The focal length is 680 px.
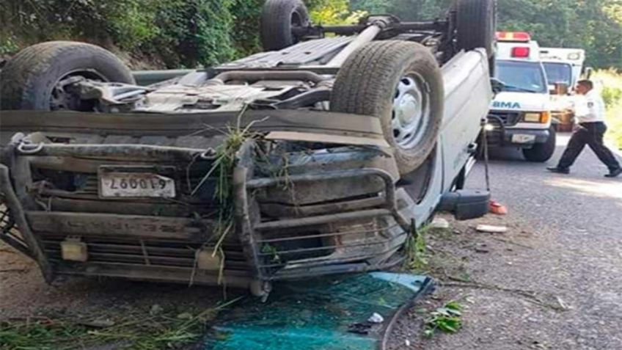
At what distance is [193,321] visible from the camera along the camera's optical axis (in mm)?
3811

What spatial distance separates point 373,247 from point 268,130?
2.92 feet

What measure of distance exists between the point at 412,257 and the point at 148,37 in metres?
6.90

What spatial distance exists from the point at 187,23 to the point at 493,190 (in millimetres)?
5836

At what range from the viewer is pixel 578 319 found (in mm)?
3982

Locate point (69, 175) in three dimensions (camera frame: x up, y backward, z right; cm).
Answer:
(0, -378, -135)

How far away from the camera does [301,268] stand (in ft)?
11.5

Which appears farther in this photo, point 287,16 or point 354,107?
point 287,16

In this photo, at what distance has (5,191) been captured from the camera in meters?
3.44

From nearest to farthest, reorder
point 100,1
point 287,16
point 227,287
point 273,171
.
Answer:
1. point 273,171
2. point 227,287
3. point 287,16
4. point 100,1

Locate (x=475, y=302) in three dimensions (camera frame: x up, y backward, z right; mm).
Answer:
(-795, -4211, 1026)

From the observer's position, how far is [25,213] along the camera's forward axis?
3.57m

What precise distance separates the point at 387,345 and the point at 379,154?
0.99 metres

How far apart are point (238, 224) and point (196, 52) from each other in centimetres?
868

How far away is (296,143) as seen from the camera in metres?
3.59

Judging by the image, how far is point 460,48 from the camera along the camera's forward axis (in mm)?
6488

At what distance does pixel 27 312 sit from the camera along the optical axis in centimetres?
397

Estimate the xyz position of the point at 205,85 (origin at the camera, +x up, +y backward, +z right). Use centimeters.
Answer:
(61, -463, -73)

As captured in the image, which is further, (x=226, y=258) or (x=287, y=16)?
(x=287, y=16)

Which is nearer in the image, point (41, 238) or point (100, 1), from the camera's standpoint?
point (41, 238)

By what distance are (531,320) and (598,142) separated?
305 inches

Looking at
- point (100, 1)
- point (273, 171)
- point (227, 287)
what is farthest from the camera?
point (100, 1)

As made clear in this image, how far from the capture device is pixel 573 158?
10.8 metres
